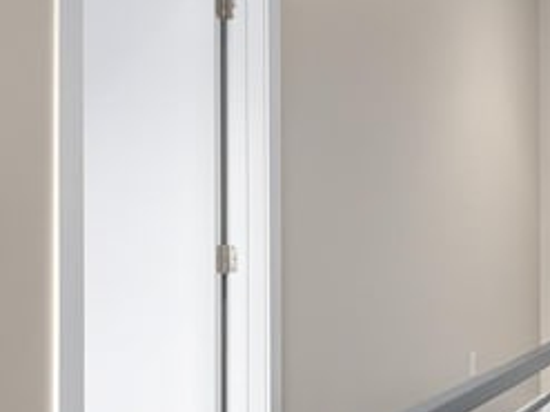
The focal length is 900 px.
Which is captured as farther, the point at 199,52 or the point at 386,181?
the point at 386,181

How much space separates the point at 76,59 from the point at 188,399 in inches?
45.9

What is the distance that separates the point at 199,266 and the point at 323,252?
46cm

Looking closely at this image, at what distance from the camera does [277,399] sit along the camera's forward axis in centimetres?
261

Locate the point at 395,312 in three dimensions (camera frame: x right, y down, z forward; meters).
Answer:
(0.47, 0.41, 3.43)

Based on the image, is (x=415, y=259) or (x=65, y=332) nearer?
(x=65, y=332)

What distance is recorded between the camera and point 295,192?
275 centimetres

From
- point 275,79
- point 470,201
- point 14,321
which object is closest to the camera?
point 14,321

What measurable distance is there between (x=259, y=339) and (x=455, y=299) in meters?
1.76

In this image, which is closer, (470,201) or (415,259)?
(415,259)

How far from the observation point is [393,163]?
3.45m

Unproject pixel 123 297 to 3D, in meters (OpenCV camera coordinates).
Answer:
(-0.47, 0.29, 2.84)

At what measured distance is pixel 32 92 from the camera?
6.03 feet

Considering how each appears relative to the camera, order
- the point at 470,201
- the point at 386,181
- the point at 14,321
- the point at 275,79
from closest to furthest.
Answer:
the point at 14,321 → the point at 275,79 → the point at 386,181 → the point at 470,201

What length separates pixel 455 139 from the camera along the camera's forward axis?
13.5 feet

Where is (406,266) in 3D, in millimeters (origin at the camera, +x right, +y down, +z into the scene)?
(528, 241, 3552)

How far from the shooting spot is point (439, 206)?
12.9 ft

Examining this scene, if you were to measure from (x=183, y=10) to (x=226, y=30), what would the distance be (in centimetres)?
15

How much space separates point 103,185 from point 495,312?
2514 millimetres

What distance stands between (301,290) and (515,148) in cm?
263

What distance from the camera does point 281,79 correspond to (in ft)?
8.78

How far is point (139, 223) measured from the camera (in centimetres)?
280

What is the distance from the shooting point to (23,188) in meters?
1.81
